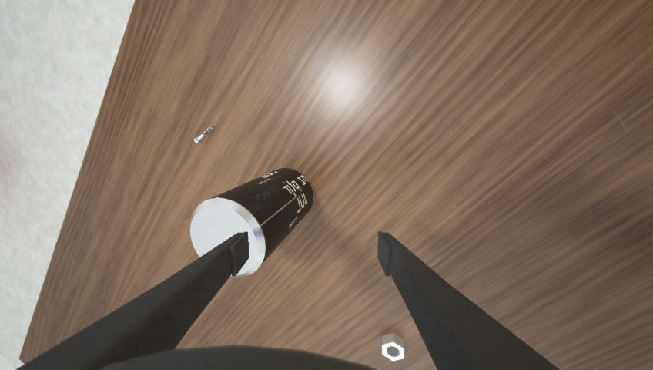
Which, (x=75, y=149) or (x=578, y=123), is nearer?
(x=578, y=123)

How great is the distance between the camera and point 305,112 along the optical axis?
0.852ft

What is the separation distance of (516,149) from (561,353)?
23.0cm

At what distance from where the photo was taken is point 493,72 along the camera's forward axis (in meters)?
0.207

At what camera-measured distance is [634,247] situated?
0.702ft

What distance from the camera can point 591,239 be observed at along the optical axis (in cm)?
22.1

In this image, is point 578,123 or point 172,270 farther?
point 172,270

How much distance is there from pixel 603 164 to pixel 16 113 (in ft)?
8.960

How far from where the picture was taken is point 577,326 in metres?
0.244

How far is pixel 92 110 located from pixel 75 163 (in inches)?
16.78

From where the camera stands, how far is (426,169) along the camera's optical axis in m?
0.242

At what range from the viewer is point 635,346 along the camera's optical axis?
0.771ft

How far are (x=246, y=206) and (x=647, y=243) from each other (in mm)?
347

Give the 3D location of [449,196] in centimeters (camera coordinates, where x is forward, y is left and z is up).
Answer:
(24.4, -12.6, -1.1)

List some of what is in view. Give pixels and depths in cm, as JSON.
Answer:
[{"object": "nut", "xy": [391, 350], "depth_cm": 30.6}, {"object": "bolt", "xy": [202, 135], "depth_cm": 29.5}, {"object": "can", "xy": [254, 214], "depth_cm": 17.1}]

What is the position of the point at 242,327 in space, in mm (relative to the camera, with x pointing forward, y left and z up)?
(375, 133, -224)

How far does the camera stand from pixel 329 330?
330mm

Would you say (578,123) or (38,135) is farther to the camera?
(38,135)
